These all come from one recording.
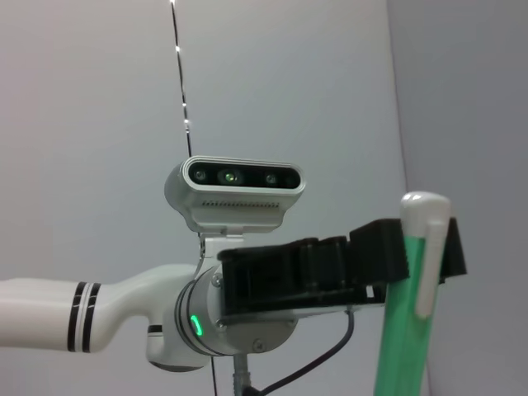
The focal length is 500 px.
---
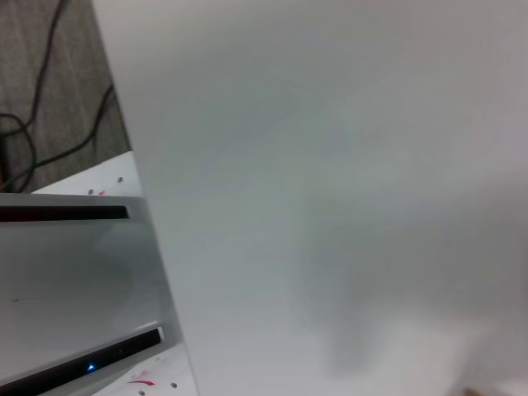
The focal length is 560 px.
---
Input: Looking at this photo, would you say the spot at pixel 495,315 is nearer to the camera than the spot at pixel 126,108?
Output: yes
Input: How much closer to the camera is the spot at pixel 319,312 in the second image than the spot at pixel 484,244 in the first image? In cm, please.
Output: 42.9 centimetres
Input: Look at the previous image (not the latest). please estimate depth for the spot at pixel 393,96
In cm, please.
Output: around 85.9 centimetres
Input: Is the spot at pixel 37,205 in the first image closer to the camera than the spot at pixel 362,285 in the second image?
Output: no
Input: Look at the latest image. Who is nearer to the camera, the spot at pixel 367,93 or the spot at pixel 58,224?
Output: the spot at pixel 367,93
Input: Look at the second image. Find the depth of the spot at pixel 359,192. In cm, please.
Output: around 22.1 centimetres
